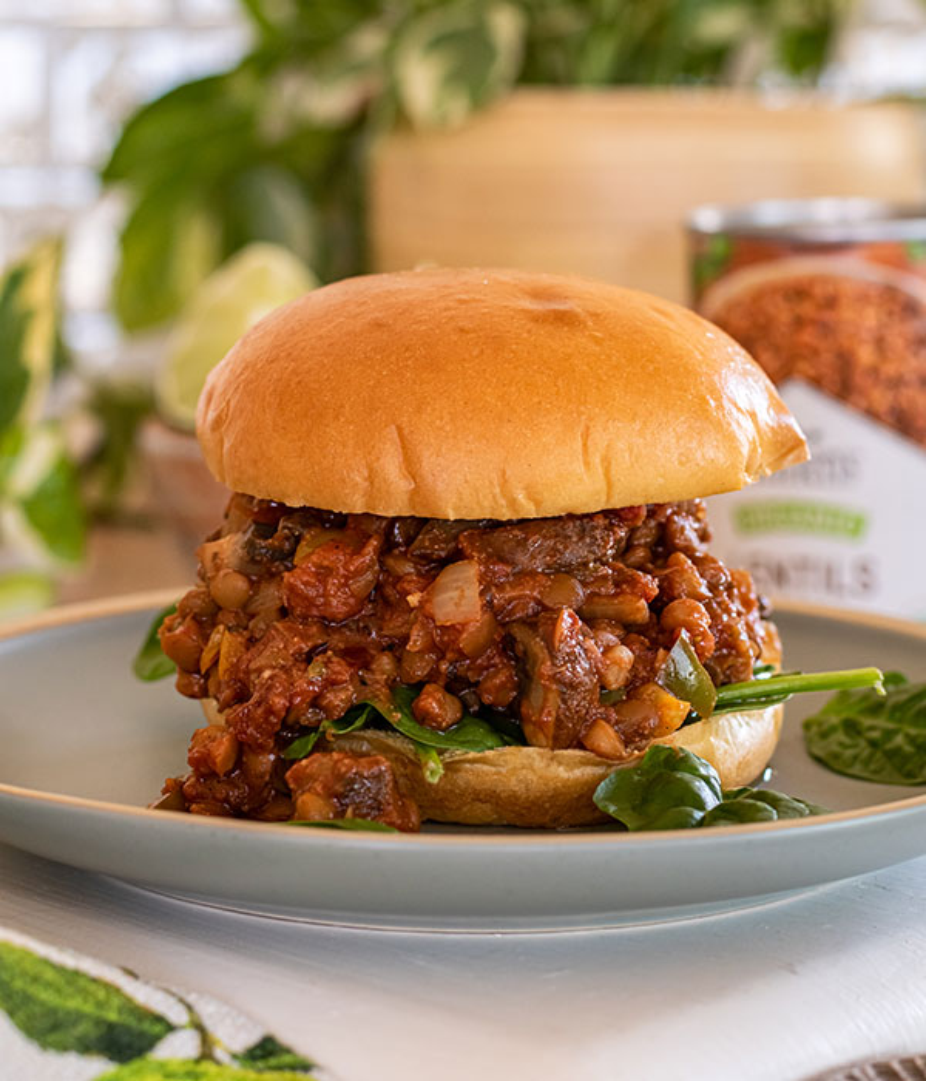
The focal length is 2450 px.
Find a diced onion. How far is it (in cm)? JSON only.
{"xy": [456, 593], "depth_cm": 39.8}
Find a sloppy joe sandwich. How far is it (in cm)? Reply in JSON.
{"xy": [471, 552], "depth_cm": 40.2}
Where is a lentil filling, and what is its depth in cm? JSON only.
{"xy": [439, 640], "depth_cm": 39.8}
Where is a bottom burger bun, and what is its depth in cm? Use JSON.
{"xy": [553, 774], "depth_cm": 39.4}
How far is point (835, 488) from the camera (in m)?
0.57
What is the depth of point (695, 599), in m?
0.41
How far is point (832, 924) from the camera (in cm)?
36.7
